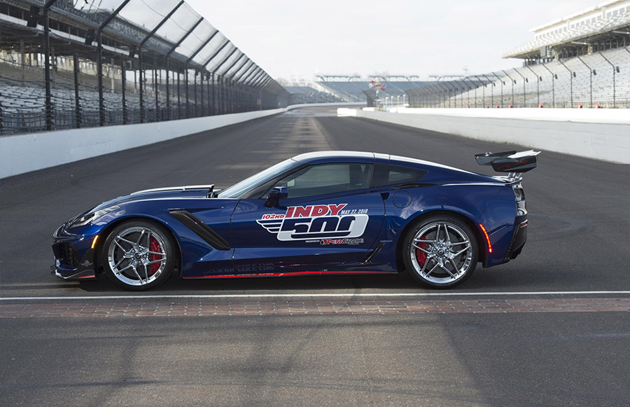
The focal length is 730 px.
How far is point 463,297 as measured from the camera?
5836mm

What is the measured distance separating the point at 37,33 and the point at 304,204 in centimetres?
1545

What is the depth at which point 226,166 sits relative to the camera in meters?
17.9

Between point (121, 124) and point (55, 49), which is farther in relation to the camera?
point (121, 124)

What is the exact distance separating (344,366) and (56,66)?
18193 mm

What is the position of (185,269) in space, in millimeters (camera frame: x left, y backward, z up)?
(1055, -5945, -537)

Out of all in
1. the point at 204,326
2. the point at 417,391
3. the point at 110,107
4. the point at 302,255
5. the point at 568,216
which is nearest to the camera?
the point at 417,391

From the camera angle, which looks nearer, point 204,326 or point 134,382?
point 134,382

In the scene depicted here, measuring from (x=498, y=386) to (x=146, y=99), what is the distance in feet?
88.9

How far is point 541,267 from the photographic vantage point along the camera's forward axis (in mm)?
6891

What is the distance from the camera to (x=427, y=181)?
6.16 metres

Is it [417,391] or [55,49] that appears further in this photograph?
[55,49]

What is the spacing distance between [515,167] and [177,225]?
2.94 m

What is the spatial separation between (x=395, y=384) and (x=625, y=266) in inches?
152

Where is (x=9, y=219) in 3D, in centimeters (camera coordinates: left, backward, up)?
(415, -988, -22)

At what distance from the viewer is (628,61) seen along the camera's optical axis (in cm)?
4797

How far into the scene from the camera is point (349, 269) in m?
6.02

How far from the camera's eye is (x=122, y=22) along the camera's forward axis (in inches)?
945

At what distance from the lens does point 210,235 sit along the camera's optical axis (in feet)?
19.4

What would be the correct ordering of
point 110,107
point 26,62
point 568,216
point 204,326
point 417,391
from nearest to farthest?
point 417,391 → point 204,326 → point 568,216 → point 26,62 → point 110,107

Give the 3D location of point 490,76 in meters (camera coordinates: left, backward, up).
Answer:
(-15.33, -63.66, 11.14)

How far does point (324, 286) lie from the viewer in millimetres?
6188

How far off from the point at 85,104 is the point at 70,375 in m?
18.1
